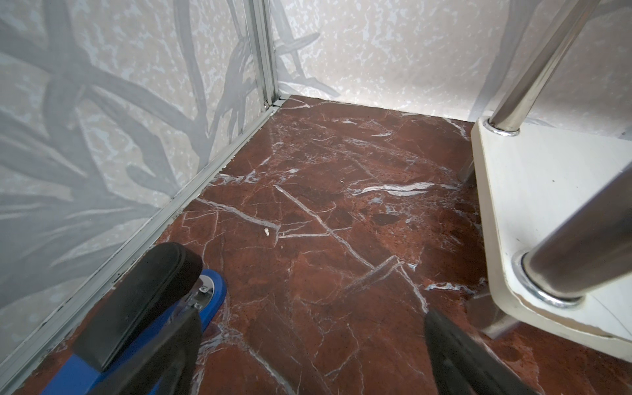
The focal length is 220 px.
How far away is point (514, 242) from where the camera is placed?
0.133 meters

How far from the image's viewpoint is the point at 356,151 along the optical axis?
308mm

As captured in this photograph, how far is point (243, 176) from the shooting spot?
0.276 m

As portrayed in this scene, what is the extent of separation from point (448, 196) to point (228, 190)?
25.2cm

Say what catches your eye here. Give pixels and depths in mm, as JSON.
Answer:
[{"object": "blue stapler", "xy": [210, 301], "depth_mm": 169}]

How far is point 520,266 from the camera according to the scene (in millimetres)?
120

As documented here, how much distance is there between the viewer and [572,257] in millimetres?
99

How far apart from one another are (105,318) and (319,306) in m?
0.129

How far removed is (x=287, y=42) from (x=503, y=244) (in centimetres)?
43.9

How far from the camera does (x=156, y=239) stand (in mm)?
215

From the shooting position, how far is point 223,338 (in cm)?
16.0

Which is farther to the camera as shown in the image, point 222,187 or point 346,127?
point 346,127

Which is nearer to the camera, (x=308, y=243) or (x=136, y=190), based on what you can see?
(x=308, y=243)

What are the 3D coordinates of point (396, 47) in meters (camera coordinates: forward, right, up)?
(0.365, 0.134, 0.228)

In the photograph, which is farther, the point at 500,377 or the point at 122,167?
the point at 122,167

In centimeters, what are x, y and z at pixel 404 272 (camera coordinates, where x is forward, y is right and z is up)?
(19.2, 7.8, -6.1)

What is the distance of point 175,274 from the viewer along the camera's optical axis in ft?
0.433

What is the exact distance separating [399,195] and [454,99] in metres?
0.248
